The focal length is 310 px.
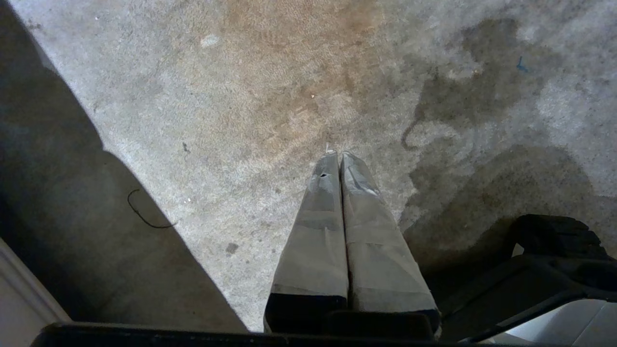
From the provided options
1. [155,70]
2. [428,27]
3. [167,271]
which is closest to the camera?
[428,27]

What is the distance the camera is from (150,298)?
1.900 feet

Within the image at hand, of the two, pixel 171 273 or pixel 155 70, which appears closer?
pixel 155 70

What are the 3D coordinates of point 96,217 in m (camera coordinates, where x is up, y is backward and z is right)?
(-0.066, -0.544, -0.371)

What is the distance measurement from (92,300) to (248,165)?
40.5 centimetres

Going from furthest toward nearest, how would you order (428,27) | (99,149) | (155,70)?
(99,149), (155,70), (428,27)

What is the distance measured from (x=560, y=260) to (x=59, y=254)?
762mm

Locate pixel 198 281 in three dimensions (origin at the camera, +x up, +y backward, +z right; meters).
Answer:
(-0.185, -0.565, -0.199)

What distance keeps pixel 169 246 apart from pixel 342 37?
0.448 metres

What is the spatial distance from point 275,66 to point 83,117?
0.324 m

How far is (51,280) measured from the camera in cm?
58.1

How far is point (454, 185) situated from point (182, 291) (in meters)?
0.509

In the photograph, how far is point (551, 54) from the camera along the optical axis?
44.2 centimetres

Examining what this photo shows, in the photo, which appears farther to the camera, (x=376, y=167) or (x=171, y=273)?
(x=171, y=273)

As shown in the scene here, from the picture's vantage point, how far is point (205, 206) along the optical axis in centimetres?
52.8

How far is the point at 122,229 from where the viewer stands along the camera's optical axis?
54.7 centimetres

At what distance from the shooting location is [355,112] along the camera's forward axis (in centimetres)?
47.7

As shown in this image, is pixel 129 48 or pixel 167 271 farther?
pixel 167 271

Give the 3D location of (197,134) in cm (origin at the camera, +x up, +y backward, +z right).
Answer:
(7.1, -49.8, -17.6)

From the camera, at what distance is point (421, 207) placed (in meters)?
0.509

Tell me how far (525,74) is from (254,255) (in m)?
0.508

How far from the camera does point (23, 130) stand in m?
0.512

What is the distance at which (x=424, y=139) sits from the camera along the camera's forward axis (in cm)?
48.1
